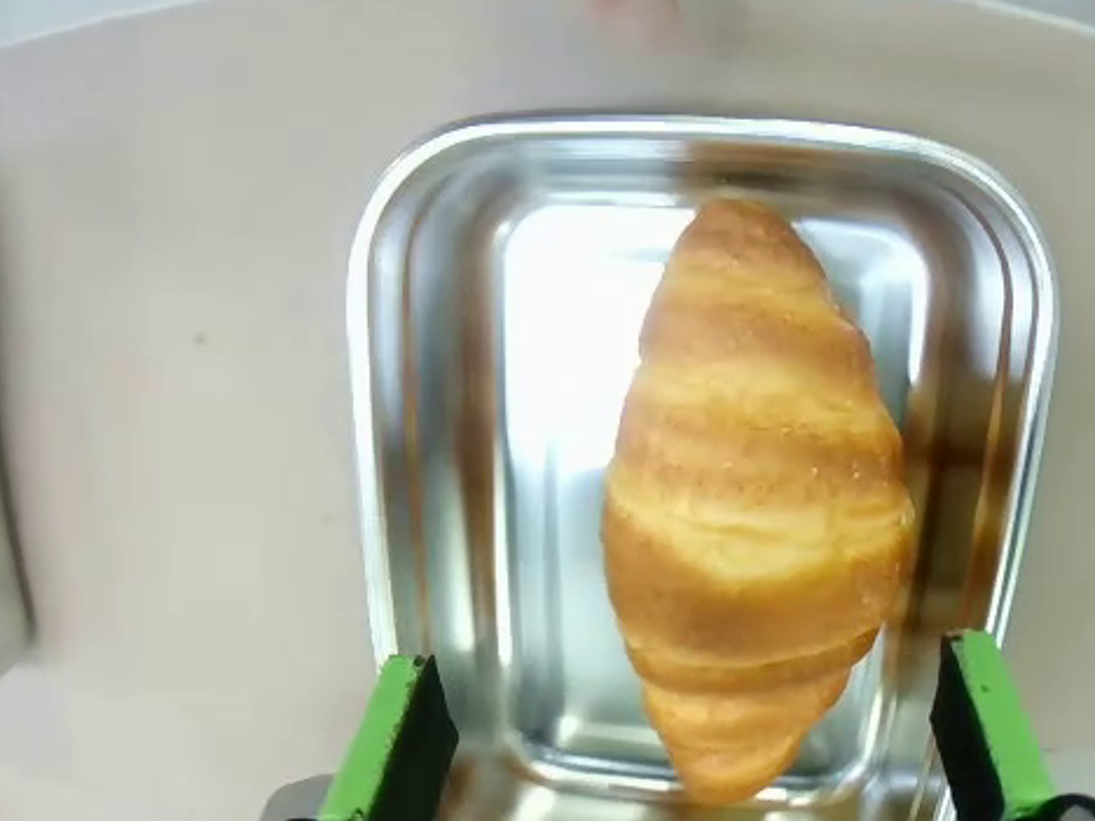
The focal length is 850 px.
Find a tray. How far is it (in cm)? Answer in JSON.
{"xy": [515, 235], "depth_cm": 18.4}
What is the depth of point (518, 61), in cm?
17.6
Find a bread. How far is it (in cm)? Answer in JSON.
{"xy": [754, 504], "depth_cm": 15.2}
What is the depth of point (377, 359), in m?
0.153
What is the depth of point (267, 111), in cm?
18.5
